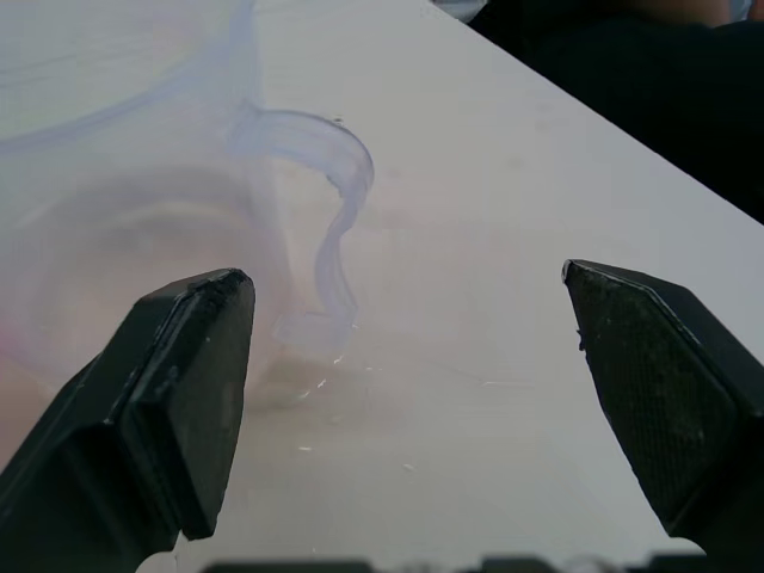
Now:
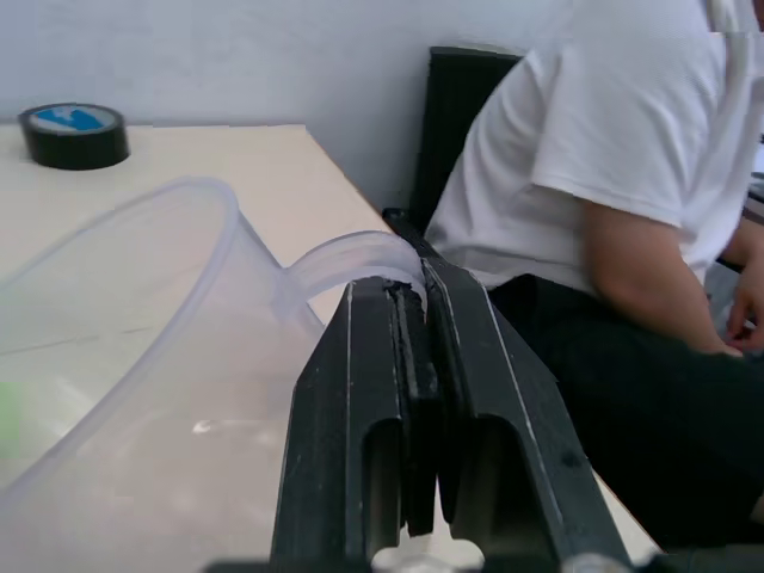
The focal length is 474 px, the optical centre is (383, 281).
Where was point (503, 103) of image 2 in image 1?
out of view
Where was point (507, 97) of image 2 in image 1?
out of view
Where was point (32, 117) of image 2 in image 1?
out of view
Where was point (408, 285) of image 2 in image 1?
on the gripper
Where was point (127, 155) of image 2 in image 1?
out of view
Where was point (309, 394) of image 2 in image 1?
on the gripper
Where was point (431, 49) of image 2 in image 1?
out of view
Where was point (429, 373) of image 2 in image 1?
on the gripper
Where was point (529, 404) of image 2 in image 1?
on the gripper
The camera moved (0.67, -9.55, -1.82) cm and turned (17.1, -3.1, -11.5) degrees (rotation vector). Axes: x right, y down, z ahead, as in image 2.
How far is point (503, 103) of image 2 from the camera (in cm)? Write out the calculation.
In image 1: out of view, so can't triangulate
Depth by eye ~ 68.6 cm
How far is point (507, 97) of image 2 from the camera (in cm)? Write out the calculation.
In image 1: out of view, so can't triangulate
Depth by eye ~ 67.7 cm
